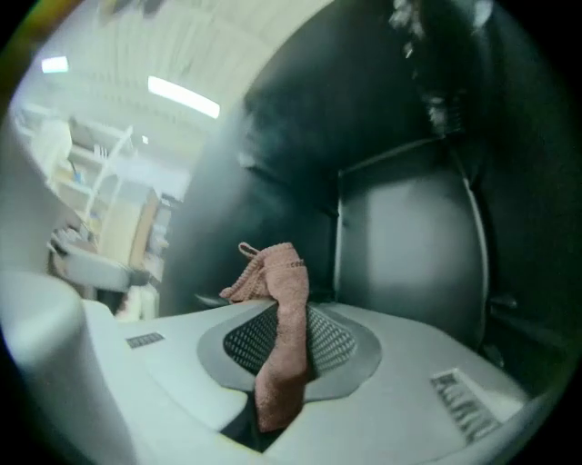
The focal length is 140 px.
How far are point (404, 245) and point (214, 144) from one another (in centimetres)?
35.1

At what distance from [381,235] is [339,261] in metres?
0.10

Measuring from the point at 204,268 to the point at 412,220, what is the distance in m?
0.34

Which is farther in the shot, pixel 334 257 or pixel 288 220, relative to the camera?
pixel 334 257

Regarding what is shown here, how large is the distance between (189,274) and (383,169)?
39.6 cm

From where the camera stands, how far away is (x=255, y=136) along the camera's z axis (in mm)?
201

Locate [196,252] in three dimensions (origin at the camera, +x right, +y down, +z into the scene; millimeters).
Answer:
(-115, 26, 145)

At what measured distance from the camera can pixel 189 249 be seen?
0.461ft

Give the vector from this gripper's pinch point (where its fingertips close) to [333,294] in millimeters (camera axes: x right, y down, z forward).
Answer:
(95, 84, 170)

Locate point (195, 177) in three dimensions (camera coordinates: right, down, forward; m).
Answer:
(-0.122, -0.069, 0.147)

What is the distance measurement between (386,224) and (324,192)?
150 mm

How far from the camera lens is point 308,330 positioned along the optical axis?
0.282 ft

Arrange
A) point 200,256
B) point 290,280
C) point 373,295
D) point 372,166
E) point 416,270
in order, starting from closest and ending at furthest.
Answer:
point 290,280, point 200,256, point 416,270, point 373,295, point 372,166

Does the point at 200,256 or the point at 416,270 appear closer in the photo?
the point at 200,256

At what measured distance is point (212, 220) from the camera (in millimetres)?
160

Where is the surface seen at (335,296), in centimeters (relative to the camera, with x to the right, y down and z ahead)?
(9.3, 14.3, 27.9)

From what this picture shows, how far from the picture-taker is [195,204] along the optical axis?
147 millimetres

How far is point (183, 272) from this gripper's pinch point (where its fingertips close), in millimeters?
121

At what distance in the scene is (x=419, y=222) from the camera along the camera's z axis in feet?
0.64

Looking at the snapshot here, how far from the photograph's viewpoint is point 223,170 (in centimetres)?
16.8

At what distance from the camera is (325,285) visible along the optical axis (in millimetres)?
271

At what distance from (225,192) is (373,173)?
0.31 m

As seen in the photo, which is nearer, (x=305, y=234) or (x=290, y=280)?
(x=290, y=280)

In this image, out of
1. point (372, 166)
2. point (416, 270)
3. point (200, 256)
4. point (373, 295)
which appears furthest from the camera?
point (372, 166)

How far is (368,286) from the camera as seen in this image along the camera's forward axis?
23.9 cm

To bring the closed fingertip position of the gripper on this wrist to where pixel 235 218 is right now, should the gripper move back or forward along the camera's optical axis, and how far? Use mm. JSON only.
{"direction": "forward", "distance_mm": 71}

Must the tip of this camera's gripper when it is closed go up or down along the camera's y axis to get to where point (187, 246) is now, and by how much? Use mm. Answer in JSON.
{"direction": "up", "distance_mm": 35}
